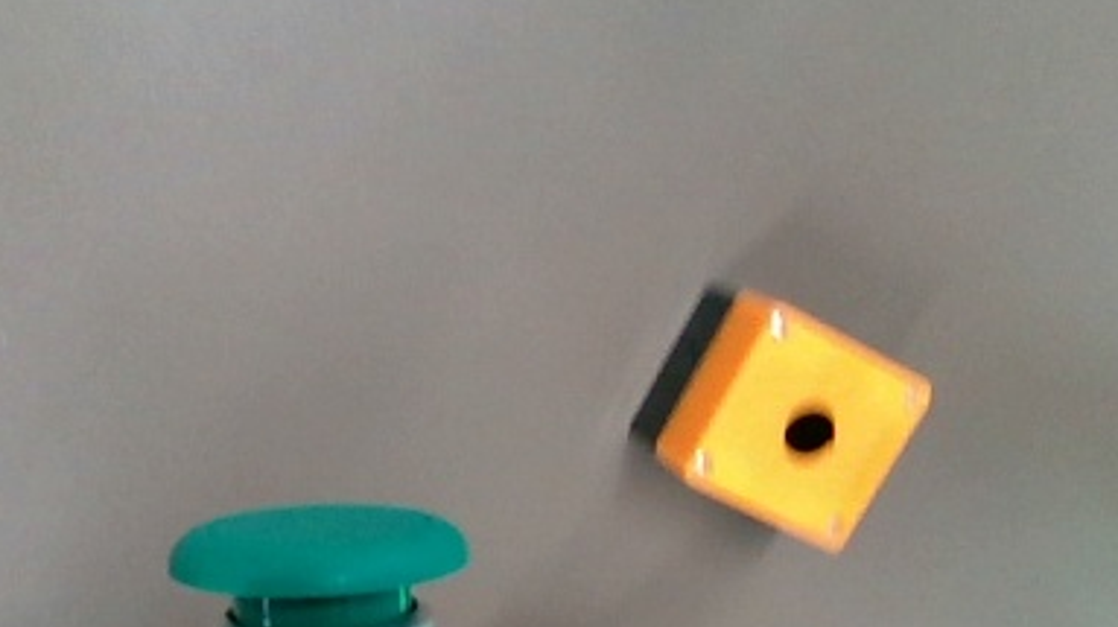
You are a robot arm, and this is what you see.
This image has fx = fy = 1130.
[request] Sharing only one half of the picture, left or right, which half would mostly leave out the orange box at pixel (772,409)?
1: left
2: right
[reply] 1: left
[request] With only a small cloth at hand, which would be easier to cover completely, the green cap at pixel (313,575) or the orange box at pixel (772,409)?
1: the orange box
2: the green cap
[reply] 2: the green cap
